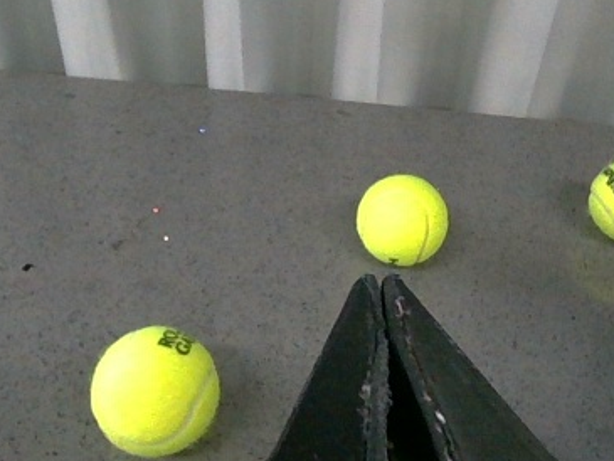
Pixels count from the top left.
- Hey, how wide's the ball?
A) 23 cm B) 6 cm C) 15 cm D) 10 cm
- B
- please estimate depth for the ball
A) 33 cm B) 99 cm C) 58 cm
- A
